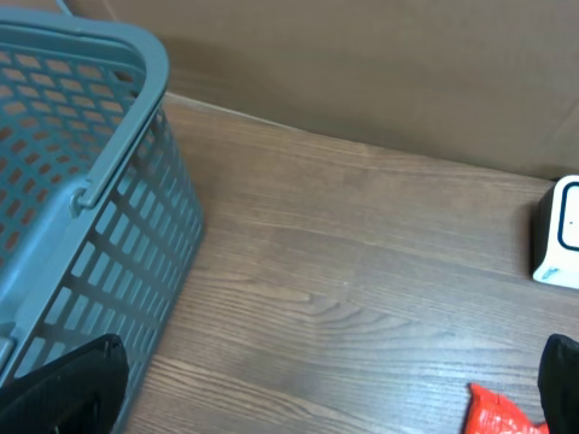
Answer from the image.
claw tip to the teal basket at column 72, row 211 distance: 26.4 cm
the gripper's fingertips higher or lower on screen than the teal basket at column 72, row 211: lower
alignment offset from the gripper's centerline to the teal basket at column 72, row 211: left 18.4 cm, then down 4.7 cm
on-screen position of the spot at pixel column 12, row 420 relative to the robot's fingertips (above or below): below
